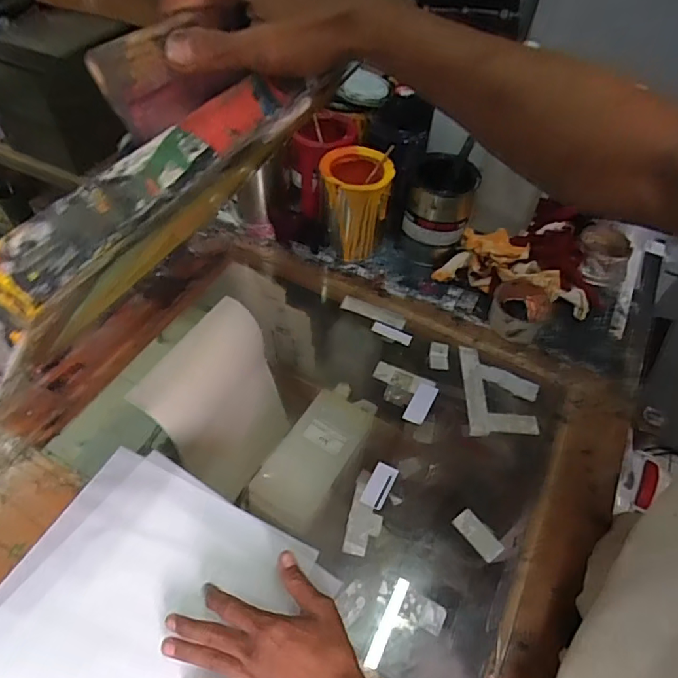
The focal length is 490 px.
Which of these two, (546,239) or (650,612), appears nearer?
(650,612)

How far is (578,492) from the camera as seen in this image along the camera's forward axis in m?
0.583

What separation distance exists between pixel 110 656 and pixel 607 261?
82.7 cm

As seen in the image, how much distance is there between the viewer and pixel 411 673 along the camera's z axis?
1.541 ft

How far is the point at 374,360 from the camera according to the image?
95.5 cm

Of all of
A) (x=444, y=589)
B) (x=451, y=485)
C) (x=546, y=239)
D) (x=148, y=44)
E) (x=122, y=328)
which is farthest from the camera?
(x=546, y=239)

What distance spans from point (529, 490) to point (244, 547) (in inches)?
13.07

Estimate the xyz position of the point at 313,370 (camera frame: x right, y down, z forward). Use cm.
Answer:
(-5.0, 6.2, 98.1)

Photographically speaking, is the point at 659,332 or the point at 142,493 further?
the point at 659,332

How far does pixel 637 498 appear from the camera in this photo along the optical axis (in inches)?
44.71

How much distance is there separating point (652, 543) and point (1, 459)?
0.652m

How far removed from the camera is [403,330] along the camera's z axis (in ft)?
2.388

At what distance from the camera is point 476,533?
55.1 cm

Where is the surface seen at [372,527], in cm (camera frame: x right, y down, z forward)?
(3.8, 21.0, 55.3)

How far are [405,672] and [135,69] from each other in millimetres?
535

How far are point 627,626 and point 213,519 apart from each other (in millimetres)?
395

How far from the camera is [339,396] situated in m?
0.747

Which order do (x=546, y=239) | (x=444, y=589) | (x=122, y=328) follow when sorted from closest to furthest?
(x=444, y=589)
(x=122, y=328)
(x=546, y=239)

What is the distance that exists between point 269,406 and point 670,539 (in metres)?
0.574

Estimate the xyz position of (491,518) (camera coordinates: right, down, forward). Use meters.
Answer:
(0.174, 0.205, 0.563)

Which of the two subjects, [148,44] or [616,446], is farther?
[616,446]

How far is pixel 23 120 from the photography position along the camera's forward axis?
3.939 ft

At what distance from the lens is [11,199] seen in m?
1.502
